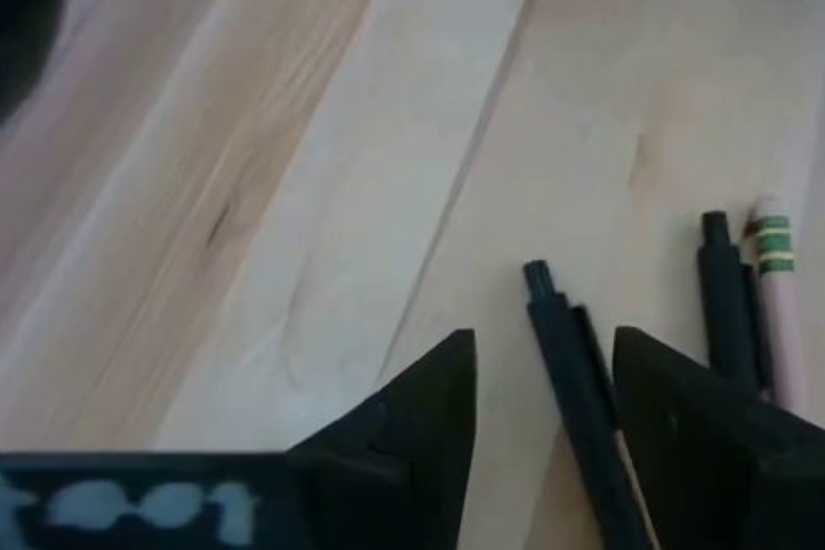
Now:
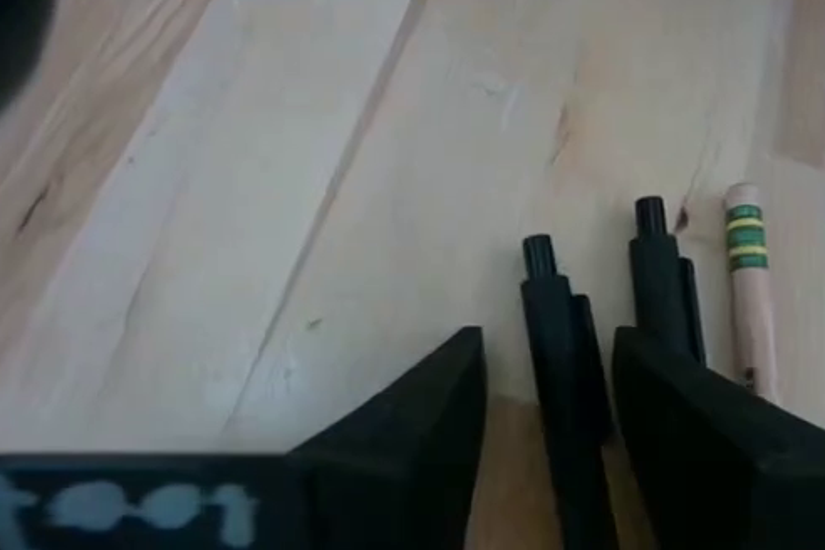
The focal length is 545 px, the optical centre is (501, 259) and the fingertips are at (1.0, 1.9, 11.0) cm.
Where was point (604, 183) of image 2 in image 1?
[678, 200]
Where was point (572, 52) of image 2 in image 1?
[645, 95]
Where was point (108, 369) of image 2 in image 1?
[273, 358]
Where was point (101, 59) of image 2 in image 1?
[262, 105]
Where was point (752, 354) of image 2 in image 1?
[779, 348]
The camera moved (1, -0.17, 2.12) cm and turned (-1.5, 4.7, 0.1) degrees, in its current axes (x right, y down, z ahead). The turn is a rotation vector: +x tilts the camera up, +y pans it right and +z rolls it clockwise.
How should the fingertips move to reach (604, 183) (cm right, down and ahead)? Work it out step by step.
Same point in image 1: (678, 200)
Lens distortion: small
Without the rotation = (678, 200) rotated by (1.5, -4.7, -0.1) degrees = (630, 187)
Shift in x = 630 - 604 = 26 px
Pixels from centre = 630 - 501 = 129 px
Depth = (focal length * move right - pixels from centre * move ahead) / shift = (545 * 1 - 129 * 2.12) / 26 = (545 - 273.48) / 26 = 271.52 / 26 = 10.4 cm
Right of the camera = (x - centre x) * depth / focal length = (604 - 501) * 10.4 / 545 = 2.0 cm
Down from the camera = (y - centre y) * depth / focal length = (183 - 259) * 10.4 / 545 = -1.5 cm
From the fingertips = (right, down, depth) - fingertips = (2.0, -1.5, 10.4) - (1.0, 1.9, 11.0) = (1.0, -3.4, -0.6) cm
Would closing now pinch that exact spot? no
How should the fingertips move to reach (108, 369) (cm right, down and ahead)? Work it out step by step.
Same point in image 1: (273, 358)
Lens distortion: small
Without the rotation = (273, 358) rotated by (1.5, -4.7, -0.1) degrees = (220, 347)
Shift in x = 220 - 108 = 112 px
Pixels from centre = 220 - 501 = -281 px
Depth = (focal length * move right - pixels from centre * move ahead) / shift = (545 * 1 - (-281) * 2.12) / 112 = (545 - (-595.72)) / 112 = 1140.72 / 112 = 10.2 cm
Right of the camera ≈ -7.5 cm
Down from the camera ≈ 2.1 cm
From the fingertips = (right, down, depth) - fingertips = (-7.5, 2.1, 10.2) - (1.0, 1.9, 11.0) = (-8.5, 0.2, -0.8) cm
Would closing now pinch that exact spot? no
